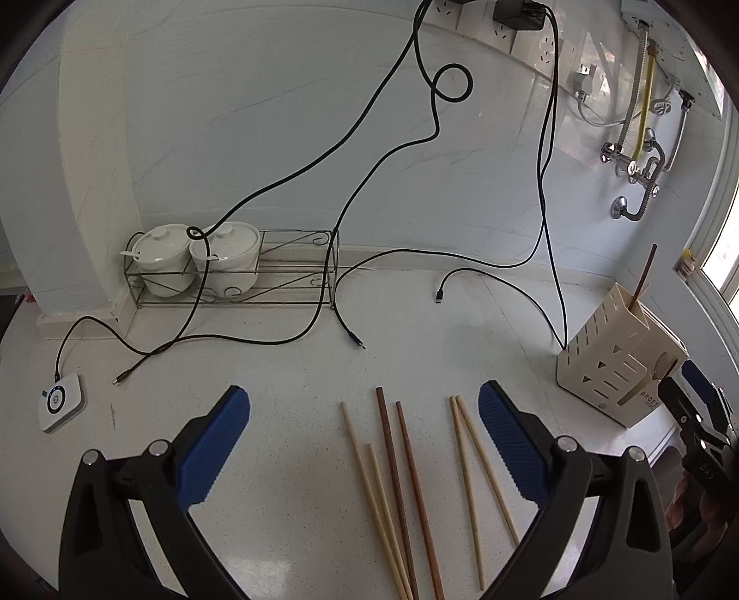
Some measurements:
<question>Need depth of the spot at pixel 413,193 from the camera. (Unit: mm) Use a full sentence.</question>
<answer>The z-distance from the camera to the spot at pixel 413,193 is 402 mm.</answer>
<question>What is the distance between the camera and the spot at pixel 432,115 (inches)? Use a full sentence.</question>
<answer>Looking through the camera, the spot at pixel 432,115 is about 12.3 in away.</answer>
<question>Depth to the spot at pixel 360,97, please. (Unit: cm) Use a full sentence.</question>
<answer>Along the camera's viewing axis, the spot at pixel 360,97 is 28.6 cm out.</answer>
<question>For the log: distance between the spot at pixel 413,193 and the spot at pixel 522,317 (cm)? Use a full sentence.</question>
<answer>As the crow flies, the spot at pixel 413,193 to the spot at pixel 522,317 is 29.2 cm.</answer>
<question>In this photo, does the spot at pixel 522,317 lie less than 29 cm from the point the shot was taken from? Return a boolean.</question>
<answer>false</answer>
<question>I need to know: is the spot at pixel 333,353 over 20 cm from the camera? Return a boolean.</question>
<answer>true</answer>
